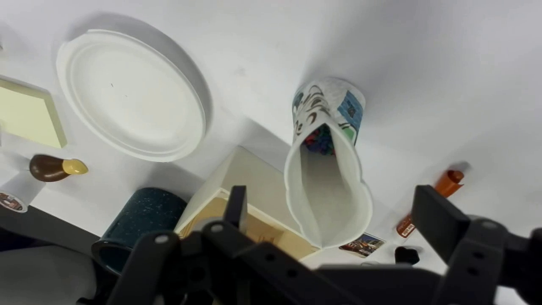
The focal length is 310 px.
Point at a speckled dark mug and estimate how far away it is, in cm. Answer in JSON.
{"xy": [153, 209], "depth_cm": 40.1}
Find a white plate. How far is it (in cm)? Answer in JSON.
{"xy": [130, 93], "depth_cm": 32.7}
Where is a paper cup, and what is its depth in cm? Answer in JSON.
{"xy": [19, 189], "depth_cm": 43.9}
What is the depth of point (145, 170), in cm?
41.2
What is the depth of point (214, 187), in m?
0.317
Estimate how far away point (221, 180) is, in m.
0.307
